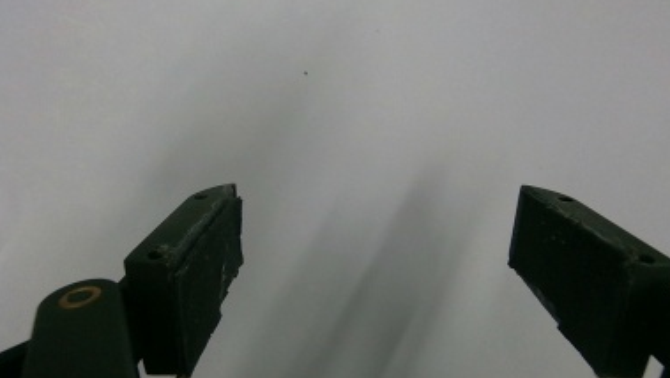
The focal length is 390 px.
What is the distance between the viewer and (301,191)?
0.150 metres

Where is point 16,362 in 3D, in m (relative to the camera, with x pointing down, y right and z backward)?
(0.027, -0.048, -0.060)

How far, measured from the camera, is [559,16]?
0.167 m

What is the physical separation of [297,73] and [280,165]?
0.132ft

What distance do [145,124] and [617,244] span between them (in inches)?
6.24

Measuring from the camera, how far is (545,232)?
8.4cm

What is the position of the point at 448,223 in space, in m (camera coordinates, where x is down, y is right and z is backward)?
(0.013, 0.044, -0.148)

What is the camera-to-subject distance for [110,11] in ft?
0.542

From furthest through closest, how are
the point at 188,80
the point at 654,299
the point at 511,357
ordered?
the point at 188,80
the point at 511,357
the point at 654,299

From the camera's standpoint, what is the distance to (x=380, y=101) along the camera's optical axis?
15.8 centimetres

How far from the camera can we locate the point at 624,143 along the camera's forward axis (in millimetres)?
155

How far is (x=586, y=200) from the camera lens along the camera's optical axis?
150mm

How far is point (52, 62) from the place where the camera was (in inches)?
6.31

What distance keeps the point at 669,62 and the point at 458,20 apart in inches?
3.69

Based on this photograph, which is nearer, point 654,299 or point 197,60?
point 654,299

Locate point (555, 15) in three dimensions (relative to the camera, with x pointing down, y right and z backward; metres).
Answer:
(-0.078, 0.099, -0.167)

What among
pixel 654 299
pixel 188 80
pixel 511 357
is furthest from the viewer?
pixel 188 80

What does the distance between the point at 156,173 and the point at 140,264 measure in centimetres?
9.6

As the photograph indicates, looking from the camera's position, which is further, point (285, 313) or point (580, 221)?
point (285, 313)

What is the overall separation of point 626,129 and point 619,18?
5.3 cm

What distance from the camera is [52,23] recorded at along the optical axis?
164 mm

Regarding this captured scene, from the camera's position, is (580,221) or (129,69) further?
(129,69)

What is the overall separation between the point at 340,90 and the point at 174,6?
0.269 ft
